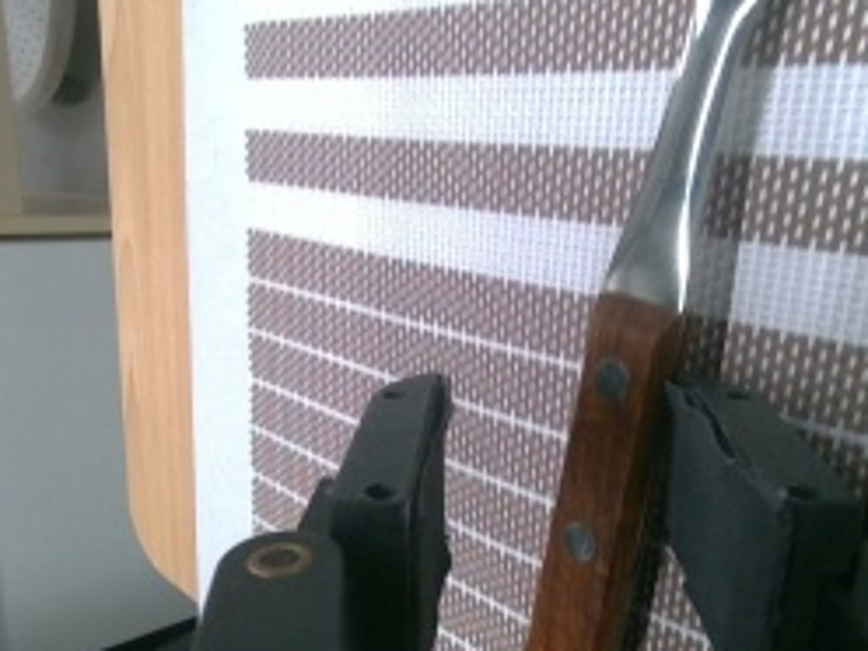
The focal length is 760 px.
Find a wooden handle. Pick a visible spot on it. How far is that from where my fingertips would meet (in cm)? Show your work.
Where the fingertips would meet: pixel (548, 446), depth ~ 11.4 cm
Wooden handle: pixel (593, 554), depth ~ 10.4 cm
Ahead = object depth - fingertip depth = 10.4 - 11.4 = -1.0 cm
Right of the fingertips ~ 0.5 cm
Down from the fingertips ~ 1.4 cm
Distance = sqrt(ahead**2 + right**2 + down**2) = sqrt((-1.0)**2 + 0.5**2 + 1.4**2) = 1.8 cm
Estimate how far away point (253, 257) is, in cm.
18.4
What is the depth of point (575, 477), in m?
0.104
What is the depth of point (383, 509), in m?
0.073
